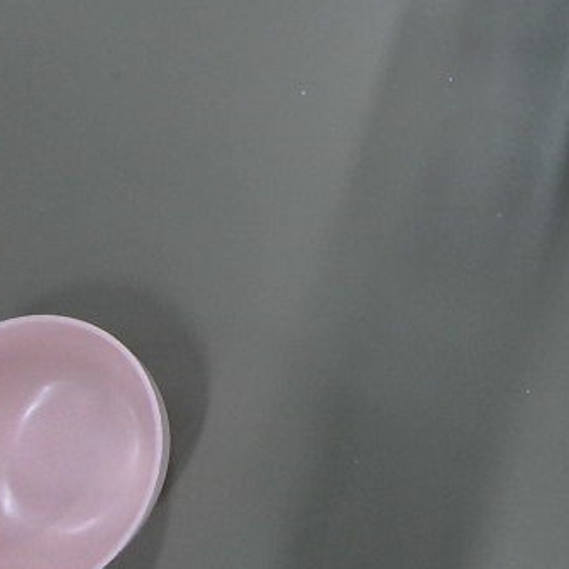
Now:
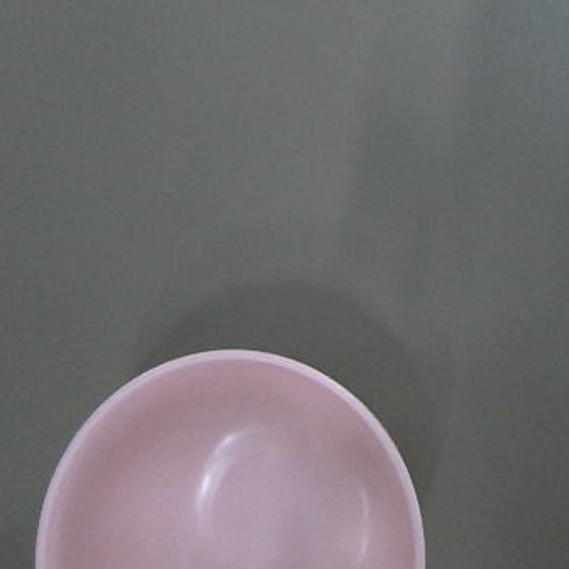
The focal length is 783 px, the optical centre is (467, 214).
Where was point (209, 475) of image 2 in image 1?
[28, 411]
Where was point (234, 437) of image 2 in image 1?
[52, 387]
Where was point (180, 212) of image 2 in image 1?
[49, 226]
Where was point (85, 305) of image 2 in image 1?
out of view
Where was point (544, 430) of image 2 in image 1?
[280, 409]
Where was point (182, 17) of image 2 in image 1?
[78, 89]
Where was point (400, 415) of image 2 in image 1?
[179, 388]
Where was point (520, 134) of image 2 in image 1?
[301, 200]
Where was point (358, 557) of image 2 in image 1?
[125, 484]
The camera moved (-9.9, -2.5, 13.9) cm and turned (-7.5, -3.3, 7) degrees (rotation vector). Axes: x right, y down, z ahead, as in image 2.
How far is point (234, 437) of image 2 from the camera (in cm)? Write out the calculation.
Same point in image 1: (52, 387)
Lens distortion: small
Without the rotation = (52, 387) rotated by (7.5, 3.3, -7) degrees = (133, 323)
Disparity in y = 323 - 437 = -114 px
Pixels from centre = 323 - 214 = 109 px
Depth = (focal length · move down - pixels from centre · move ahead) / disparity = (783 · (-2.5) - 109 · 13.9) / (-114) = (-1957.5 - 1515.1) / (-114) = -3472.6 / (-114) = 30.5 cm
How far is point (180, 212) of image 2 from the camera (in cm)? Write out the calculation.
Same point in image 1: (49, 226)
Lens distortion: small
Without the rotation = (49, 226) rotated by (7.5, 3.3, -7) degrees = (103, 171)
Disparity in x = 103 - 180 = -77 px
Pixels from centre = 103 - 467 = -364 px
Depth = (focal length · move right - pixels from centre · move ahead) / disparity = (783 · (-9.9) - (-364) · 13.9) / (-77) = (-7751.7 - (-5059.6)) / (-77) = -2692.1 / (-77) = 35.0 cm
